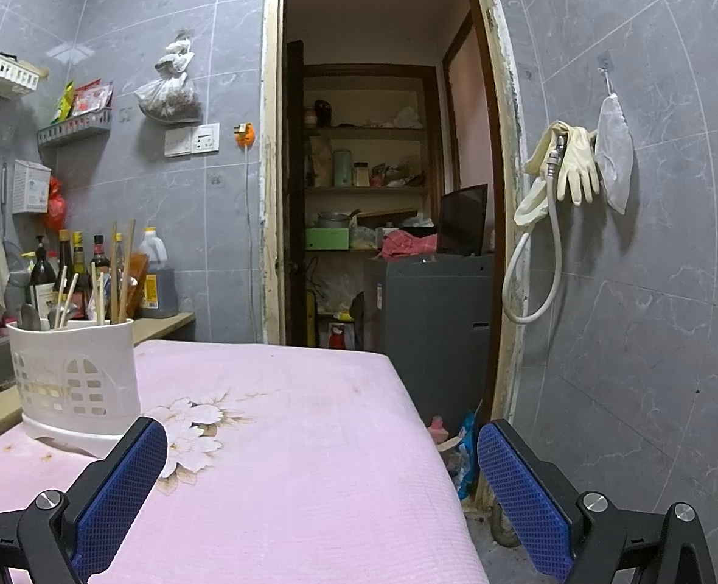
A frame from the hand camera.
What margin of depth does point [48, 441] have over point [199, 527]? Use cm. Use a full sentence.
Answer:
Compared with point [199, 527], point [48, 441] is farther from the lens by 6.3 cm.
From where this photo was taken, how far away is point [404, 215]? Use cm. Use a full sentence.
Answer:
The image puts point [404, 215] at a depth of 225.6 cm.
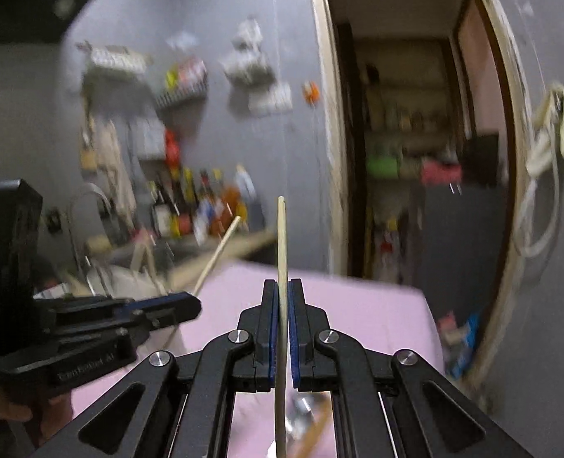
What margin of depth does point [414, 264] have over point [169, 324]? Use cm. Use a full sentence.
Answer:
Compared with point [169, 324], point [414, 264] is farther from the lens by 110.7 cm.
From where this photo was taken, how far away is point [161, 172]? Use cm. Use a full sentence.
Answer:
The image puts point [161, 172] at a depth of 104.5 cm.
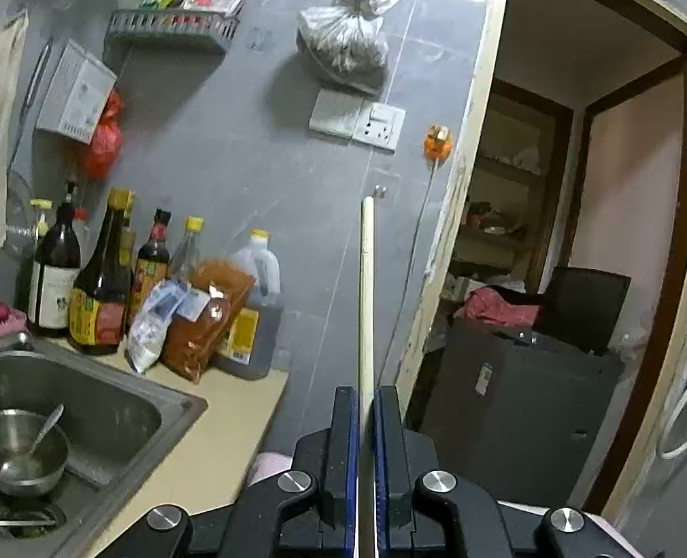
What margin of depth does point [625, 474] have over point [28, 410]? Use cm. Use a full sentence.
Answer:
Compared with point [28, 410], point [625, 474] is farther from the lens by 36.1 cm.
From where this photo was taken, how far away is point [96, 431]? Use cm. Use a full sentence.
Answer:
The image puts point [96, 431] at a depth of 51.4 cm.
